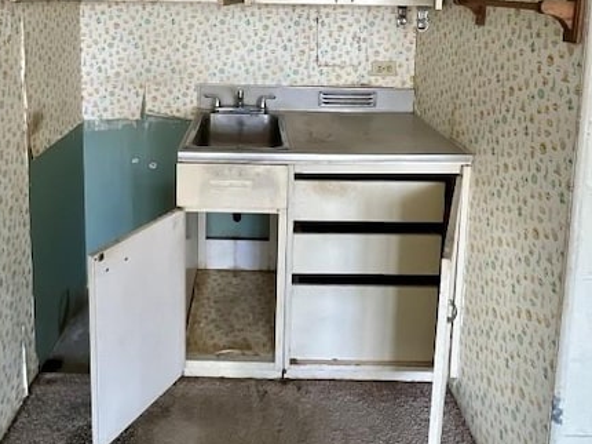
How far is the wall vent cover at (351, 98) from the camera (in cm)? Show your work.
Edge pixels: (318, 97), (376, 99)
Physical size ≈ 25.7 cm
Size in pixels = √((376 − 318)² + (99 − 97)²) = 58 px
Focal length ≈ 730 px
Distance = focal length × physical size ÷ size in pixels = 730 × 25.7 ÷ 58 = 323.5 cm
